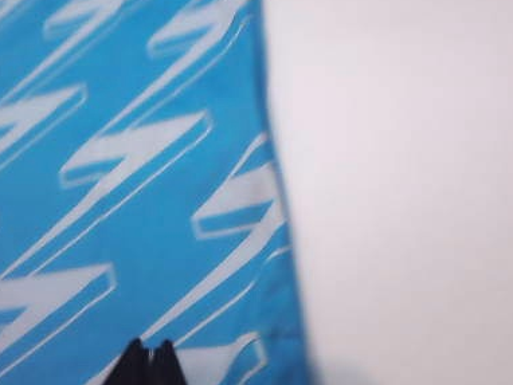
- the jersey located at <19, 144> approach depth from fingertips (cm): 24.3
- lateral correction for the jersey located at <19, 144>: left
